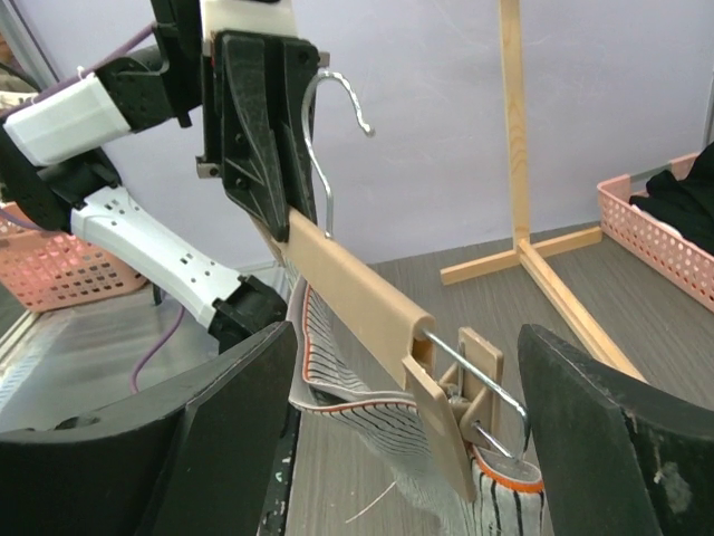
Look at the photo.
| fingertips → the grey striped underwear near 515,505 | 60 mm |
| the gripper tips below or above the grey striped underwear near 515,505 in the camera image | above |
